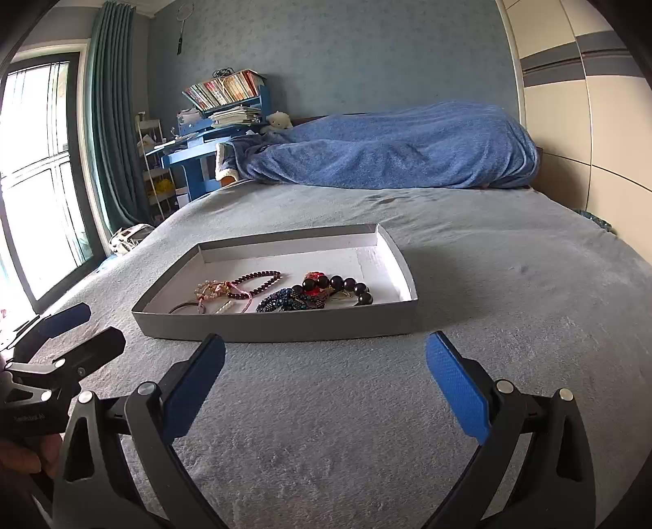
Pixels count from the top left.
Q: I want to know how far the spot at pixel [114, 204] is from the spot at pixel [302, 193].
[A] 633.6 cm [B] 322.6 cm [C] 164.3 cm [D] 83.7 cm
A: [C]
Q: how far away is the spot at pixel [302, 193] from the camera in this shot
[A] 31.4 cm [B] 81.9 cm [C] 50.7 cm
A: [B]
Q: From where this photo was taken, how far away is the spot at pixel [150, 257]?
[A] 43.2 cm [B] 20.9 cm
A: [A]
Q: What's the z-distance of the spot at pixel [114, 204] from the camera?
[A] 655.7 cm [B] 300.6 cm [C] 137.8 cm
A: [C]
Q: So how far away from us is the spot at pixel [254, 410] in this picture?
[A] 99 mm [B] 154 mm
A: [B]
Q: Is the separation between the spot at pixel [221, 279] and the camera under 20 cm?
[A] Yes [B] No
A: [B]
